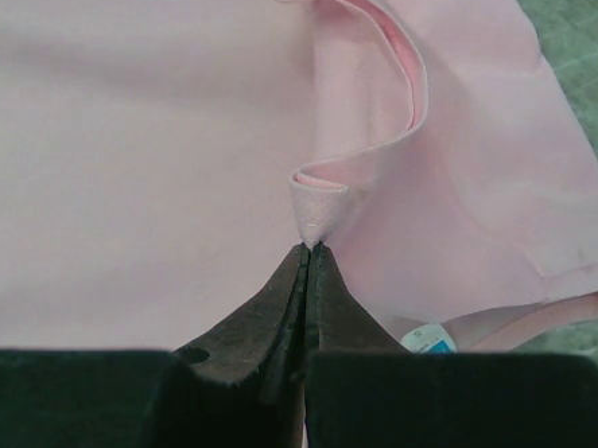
**Please give distance of the small blue label near (430,338) from the spot at pixel (287,69). Use mm. Digits only.**
148

**For this image, determine the depth of the small blue label near (430,338). Use mm. Digits only.**
259

**What's the distance from my viewpoint to the pink shirt near (92,74) (mm)? Digits only.**
251

**how far away is the pink shirt near (92,74) from the spot at pixel (445,63)
Use mm. Digits only.**
167

**What is the depth value of the spot at pixel (554,168) (mm)? Digits only.**
250

**Please verify whether the lens is less than 500 millimeters from the spot at pixel (224,272).**
yes

